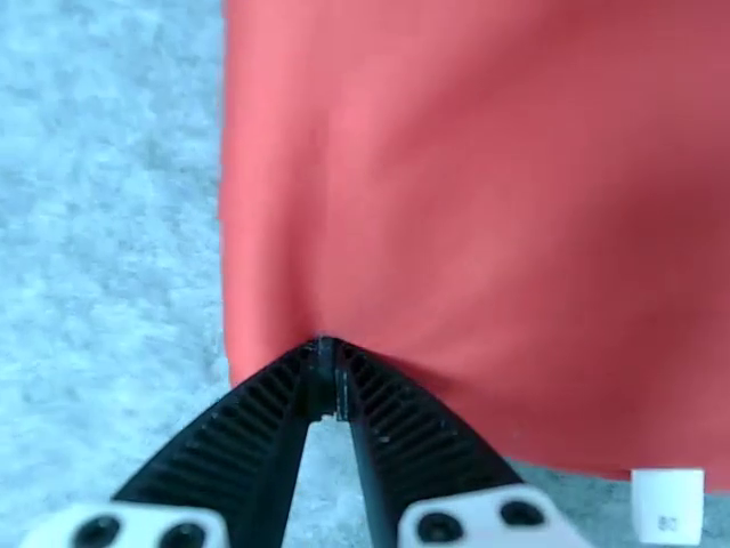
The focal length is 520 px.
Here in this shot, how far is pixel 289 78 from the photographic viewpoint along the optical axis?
0.345 ft

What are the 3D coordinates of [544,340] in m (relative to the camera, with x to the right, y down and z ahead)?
(0.047, 0.018, 0.127)

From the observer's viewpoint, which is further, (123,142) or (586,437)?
(586,437)

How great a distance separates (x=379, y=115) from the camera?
10.9cm

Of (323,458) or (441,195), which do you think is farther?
(323,458)

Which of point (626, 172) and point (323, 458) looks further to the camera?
point (323, 458)

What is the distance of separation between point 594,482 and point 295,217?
0.109 metres

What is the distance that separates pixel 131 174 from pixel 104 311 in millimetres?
35

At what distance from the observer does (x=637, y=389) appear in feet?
0.420

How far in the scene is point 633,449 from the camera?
0.432 ft

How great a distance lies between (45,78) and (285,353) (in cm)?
7.6

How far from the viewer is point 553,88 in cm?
10.7

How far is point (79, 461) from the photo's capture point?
141mm

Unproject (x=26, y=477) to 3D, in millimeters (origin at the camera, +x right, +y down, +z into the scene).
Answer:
(-89, 58, 143)

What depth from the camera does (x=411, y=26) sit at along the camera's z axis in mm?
102

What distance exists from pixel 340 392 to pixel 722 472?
0.100 meters

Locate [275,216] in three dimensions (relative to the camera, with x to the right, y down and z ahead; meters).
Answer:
(-0.016, -0.011, 0.114)

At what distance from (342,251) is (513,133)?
45mm

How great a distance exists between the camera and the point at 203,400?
5.27 inches

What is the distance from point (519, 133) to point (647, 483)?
0.315ft

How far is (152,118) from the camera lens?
107mm
